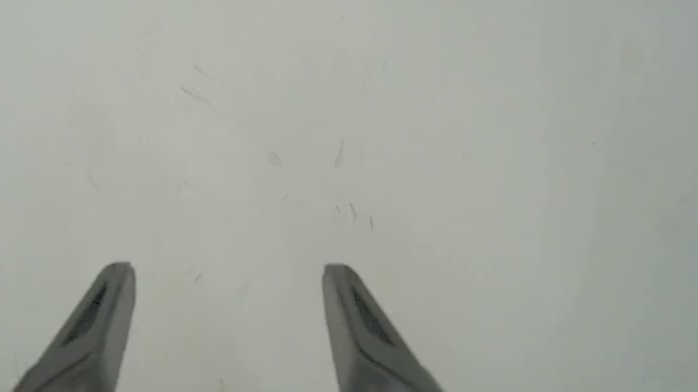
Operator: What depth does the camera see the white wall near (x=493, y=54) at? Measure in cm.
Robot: 47.1
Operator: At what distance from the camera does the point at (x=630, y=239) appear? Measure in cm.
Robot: 50.2
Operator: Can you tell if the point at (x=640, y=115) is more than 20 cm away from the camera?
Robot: yes
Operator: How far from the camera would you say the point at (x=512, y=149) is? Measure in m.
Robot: 0.486
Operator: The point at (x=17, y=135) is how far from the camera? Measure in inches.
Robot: 18.9
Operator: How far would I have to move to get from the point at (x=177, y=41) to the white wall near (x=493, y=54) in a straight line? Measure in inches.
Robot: 11.3
